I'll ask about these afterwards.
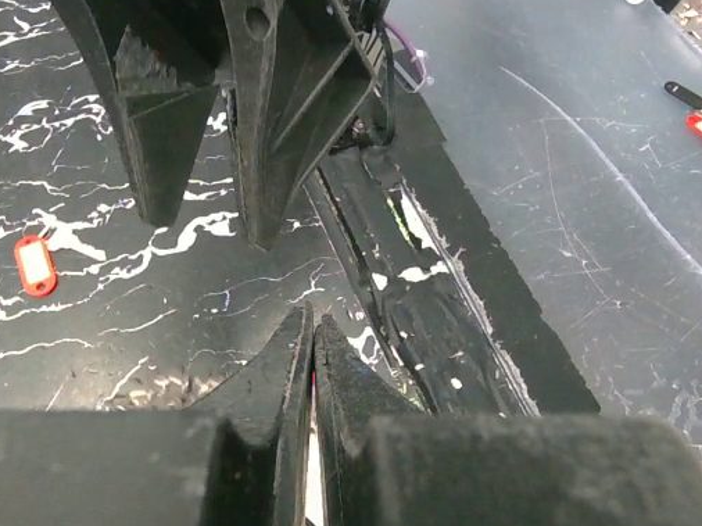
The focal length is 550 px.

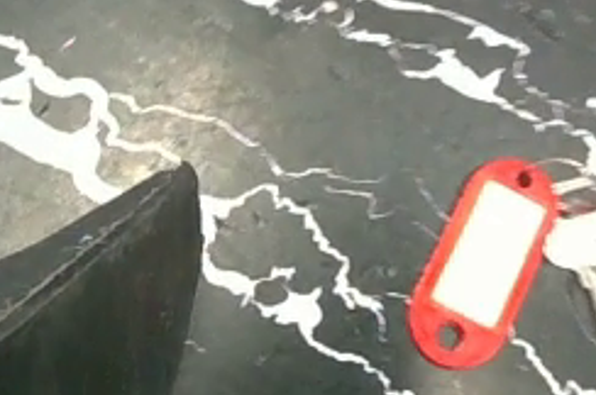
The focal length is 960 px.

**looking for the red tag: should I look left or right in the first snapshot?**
Left

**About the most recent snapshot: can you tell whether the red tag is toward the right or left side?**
Right

